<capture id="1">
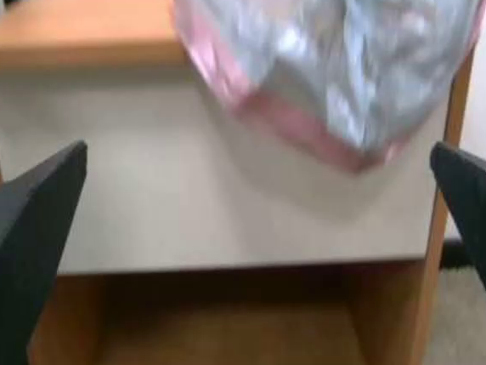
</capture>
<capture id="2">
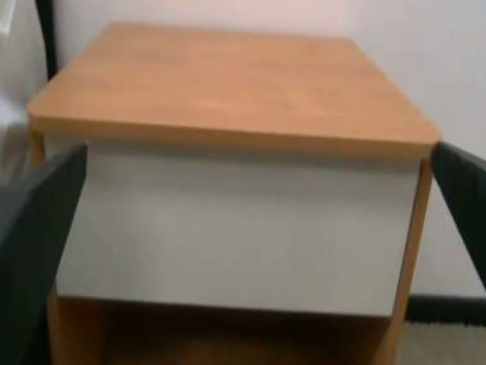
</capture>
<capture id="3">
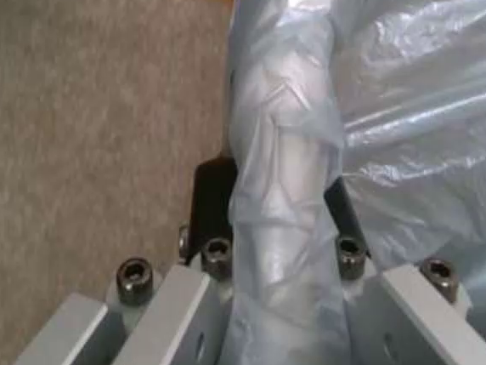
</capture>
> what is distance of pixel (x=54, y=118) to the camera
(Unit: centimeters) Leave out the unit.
37.7
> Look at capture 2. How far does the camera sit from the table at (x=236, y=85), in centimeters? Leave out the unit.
45.7
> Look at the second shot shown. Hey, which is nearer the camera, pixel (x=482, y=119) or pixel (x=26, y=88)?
pixel (x=26, y=88)
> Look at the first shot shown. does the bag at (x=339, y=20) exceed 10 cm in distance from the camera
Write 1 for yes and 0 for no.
1
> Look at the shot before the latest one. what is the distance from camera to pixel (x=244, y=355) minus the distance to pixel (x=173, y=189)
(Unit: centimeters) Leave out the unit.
29.5
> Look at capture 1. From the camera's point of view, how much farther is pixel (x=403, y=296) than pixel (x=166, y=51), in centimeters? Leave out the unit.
15.1
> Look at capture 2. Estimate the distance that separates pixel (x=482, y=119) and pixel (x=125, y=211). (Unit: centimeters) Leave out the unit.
64.1
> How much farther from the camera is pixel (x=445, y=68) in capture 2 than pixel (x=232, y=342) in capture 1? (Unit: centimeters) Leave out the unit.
11.2
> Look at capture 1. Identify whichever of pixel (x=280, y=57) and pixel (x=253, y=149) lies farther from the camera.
pixel (x=253, y=149)
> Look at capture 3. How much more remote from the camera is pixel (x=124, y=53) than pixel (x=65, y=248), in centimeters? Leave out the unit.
6.7
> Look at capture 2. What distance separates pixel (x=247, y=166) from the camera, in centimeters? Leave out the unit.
39.3
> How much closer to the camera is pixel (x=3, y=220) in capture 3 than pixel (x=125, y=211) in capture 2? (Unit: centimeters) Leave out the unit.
6.6
